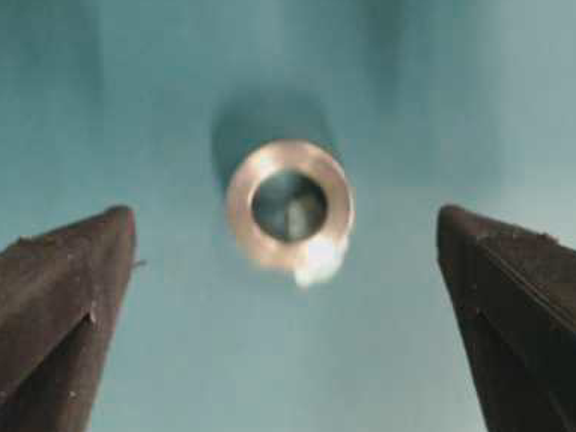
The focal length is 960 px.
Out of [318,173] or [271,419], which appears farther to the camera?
[271,419]

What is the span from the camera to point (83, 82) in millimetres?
188

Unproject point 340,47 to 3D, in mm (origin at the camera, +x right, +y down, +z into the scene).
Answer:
(10, -33, 185)

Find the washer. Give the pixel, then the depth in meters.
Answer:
[289, 203], 0.189 meters

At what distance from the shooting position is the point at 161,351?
0.198m

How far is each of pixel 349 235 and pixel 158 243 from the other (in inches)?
1.51

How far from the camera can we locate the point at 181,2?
184 mm

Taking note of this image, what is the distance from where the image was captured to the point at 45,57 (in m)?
0.187

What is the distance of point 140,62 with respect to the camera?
187mm

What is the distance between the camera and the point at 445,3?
0.600 ft

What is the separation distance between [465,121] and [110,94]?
70 mm

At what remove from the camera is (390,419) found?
0.655 feet

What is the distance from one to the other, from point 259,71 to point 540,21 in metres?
0.055

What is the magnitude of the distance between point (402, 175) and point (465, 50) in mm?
27

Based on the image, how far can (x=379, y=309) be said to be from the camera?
0.195 meters

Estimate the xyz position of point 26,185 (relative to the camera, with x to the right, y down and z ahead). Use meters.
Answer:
(-0.052, -0.006, 0.192)
